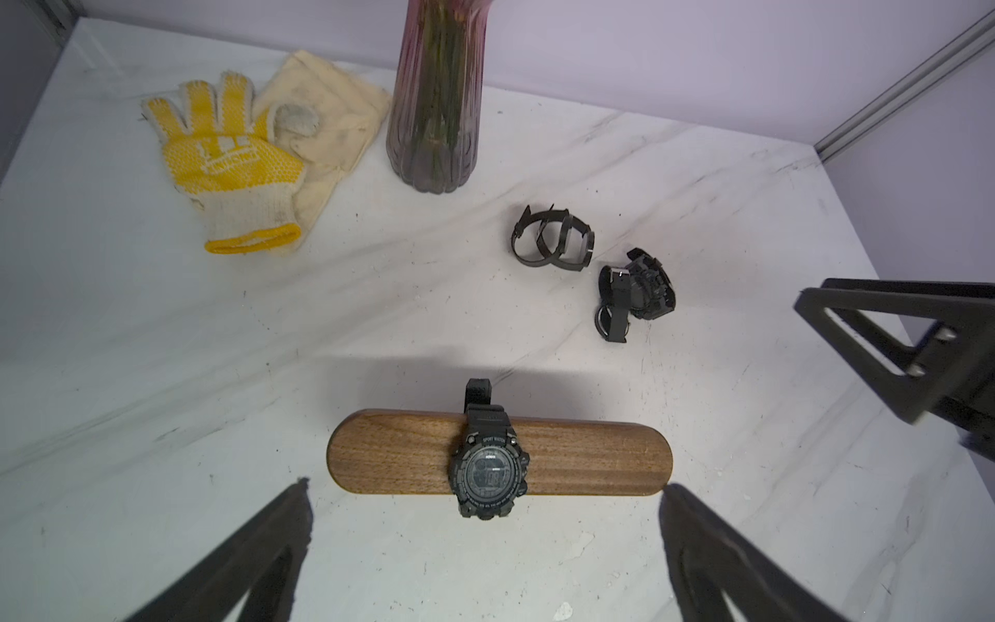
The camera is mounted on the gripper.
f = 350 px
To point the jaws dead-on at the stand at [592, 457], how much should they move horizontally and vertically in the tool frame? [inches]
3.0 in right, then 4.8 in down.
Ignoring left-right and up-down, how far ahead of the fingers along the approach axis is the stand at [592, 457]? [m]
0.122 m.
